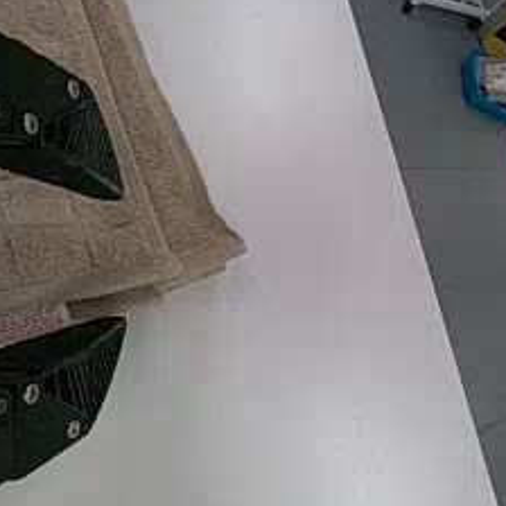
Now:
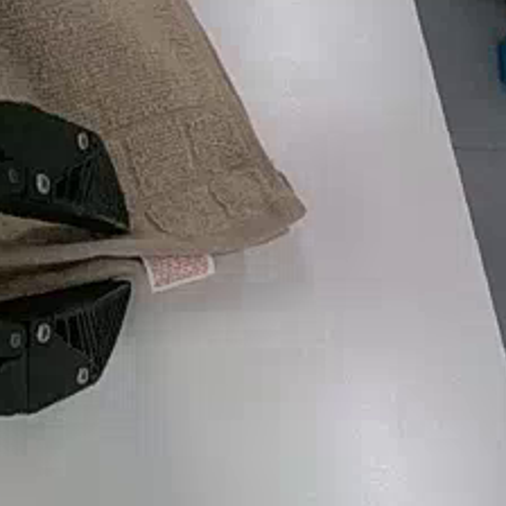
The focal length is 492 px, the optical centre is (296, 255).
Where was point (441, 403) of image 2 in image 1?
[386, 419]
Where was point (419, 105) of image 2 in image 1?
[359, 141]
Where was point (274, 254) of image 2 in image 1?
[222, 287]
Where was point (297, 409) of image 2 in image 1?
[246, 432]
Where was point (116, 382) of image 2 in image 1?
hidden
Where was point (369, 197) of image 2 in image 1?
[313, 230]
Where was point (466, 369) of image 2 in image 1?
[410, 386]
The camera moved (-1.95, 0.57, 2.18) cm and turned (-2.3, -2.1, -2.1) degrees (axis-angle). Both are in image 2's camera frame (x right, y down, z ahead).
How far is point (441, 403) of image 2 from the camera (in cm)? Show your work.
In image 1: (386, 419)
Lens distortion: small
Without the rotation = (386, 419) rotated by (2.3, 2.1, 2.1) degrees = (398, 402)
Shift in x = 398 - 441 = -43 px
Pixels from centre = 398 - 296 = 102 px
Depth = (focal length * move right - pixels from centre * move ahead) / shift = (492 * (-1.95) - 102 * 2.18) / (-43) = (-959.4 - 222.36) / (-43) = -1181.76 / (-43) = 27.5 cm
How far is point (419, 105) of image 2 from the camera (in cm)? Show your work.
In image 1: (359, 141)
Lens distortion: small
Without the rotation = (359, 141) rotated by (2.3, 2.1, 2.1) degrees = (383, 122)
Shift in x = 383 - 419 = -36 px
Pixels from centre = 383 - 296 = 87 px
Depth = (focal length * move right - pixels from centre * move ahead) / shift = (492 * (-1.95) - 87 * 2.18) / (-36) = (-959.4 - 189.66) / (-36) = -1149.06 / (-36) = 31.9 cm
